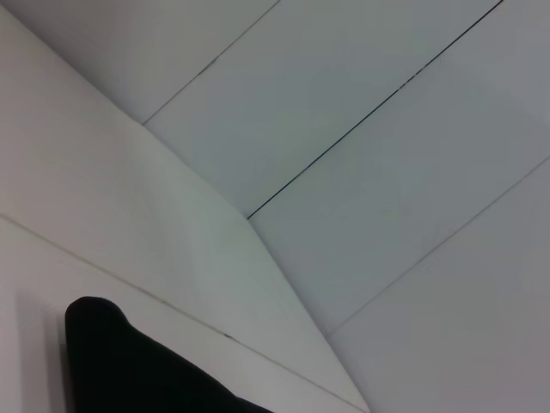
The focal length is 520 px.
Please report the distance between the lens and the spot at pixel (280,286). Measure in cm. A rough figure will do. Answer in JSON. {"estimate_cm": 103}
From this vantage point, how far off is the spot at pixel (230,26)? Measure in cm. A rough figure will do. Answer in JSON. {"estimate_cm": 96}
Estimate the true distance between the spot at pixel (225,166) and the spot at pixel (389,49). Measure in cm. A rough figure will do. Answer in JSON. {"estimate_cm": 43}
